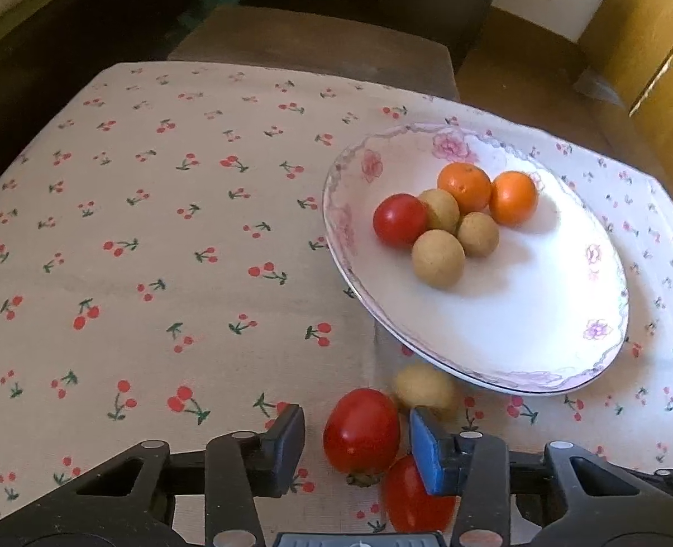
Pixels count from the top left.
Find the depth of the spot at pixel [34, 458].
approx. 13.2 cm
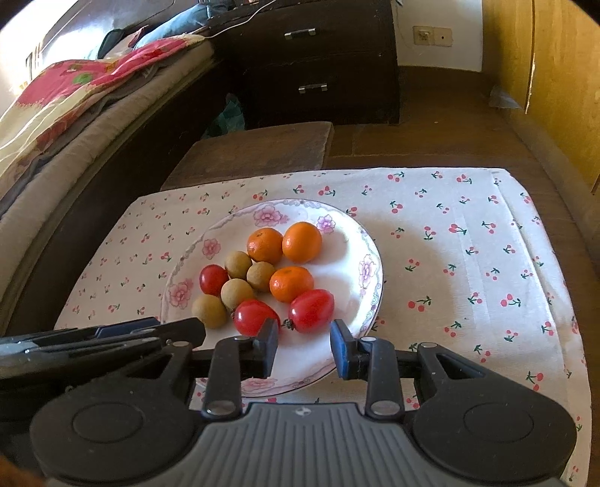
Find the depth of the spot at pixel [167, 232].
approx. 33.1 cm
